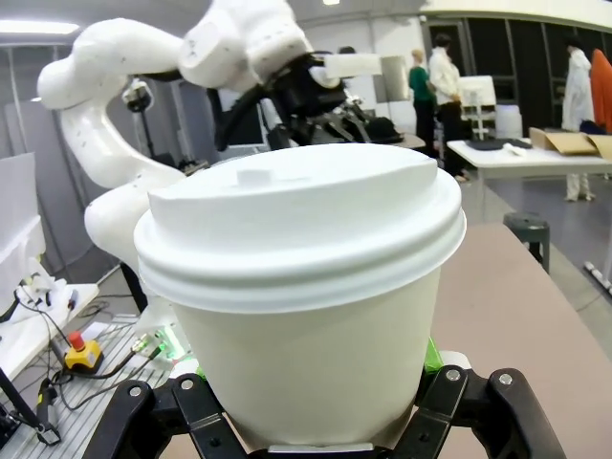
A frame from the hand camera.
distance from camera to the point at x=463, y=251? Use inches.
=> Roughly 26.6 in.
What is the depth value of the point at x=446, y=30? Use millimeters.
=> Its depth is about 4828 mm.
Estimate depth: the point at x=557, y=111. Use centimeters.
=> It's 480.4 cm away.
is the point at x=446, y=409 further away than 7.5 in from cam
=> no
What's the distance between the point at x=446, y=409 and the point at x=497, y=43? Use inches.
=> roughly 257.4 in
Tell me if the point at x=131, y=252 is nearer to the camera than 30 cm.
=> no
